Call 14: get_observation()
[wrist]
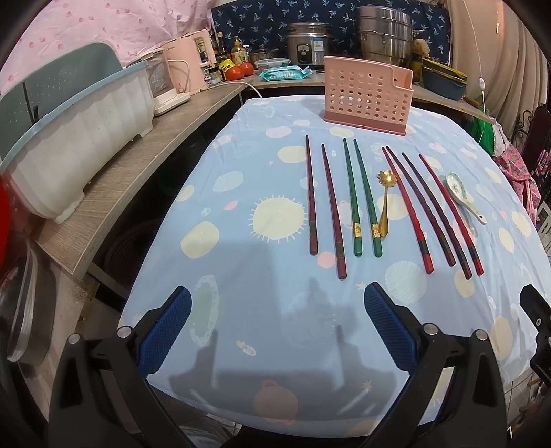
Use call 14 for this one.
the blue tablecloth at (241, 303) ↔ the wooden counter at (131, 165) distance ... 31.2 cm
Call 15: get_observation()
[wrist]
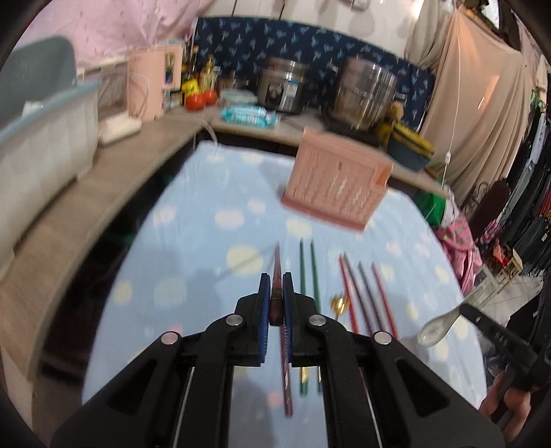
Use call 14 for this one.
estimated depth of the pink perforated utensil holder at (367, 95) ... 33.2 cm
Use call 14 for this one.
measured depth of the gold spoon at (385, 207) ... 24.1 cm
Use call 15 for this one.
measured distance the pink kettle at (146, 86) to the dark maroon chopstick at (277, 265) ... 62.4 cm
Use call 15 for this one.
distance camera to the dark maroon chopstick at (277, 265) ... 30.5 cm
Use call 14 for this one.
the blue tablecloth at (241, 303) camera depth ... 18.3 cm
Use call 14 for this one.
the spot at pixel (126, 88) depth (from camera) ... 28.5 cm
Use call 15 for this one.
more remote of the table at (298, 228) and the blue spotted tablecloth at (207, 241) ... the table
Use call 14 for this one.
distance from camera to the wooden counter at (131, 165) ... 30.5 cm
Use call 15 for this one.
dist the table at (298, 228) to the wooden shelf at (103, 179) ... 37.8 cm
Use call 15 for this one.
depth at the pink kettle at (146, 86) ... 44.4 cm
